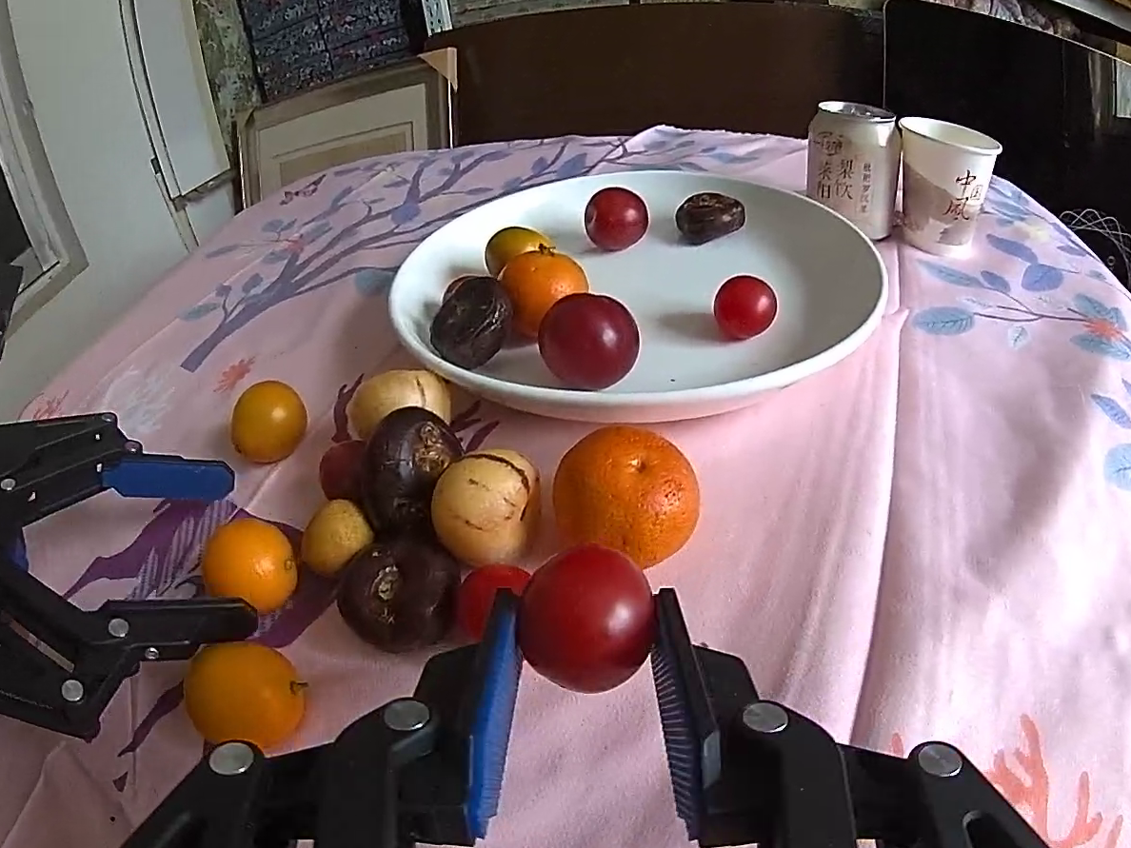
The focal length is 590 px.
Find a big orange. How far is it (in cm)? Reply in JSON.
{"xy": [623, 490], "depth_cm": 17.2}
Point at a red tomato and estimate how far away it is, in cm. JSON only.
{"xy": [585, 610], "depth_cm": 10.8}
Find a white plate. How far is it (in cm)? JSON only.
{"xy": [823, 271], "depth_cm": 29.1}
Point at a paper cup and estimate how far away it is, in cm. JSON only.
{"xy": [945, 159], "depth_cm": 27.6}
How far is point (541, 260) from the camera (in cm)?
26.4
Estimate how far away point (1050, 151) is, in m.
0.710
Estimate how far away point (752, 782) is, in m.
0.070
